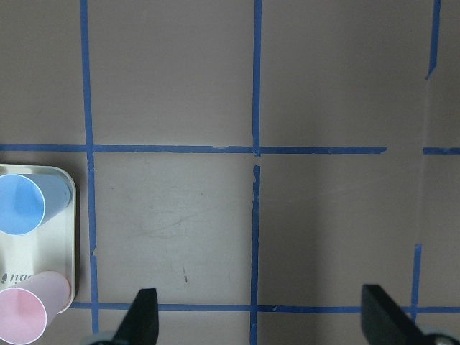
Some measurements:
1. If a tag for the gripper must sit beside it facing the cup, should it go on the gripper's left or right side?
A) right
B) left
B
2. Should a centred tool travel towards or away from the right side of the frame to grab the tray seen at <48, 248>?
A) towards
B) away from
B
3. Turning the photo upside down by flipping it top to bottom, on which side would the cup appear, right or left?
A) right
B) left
B
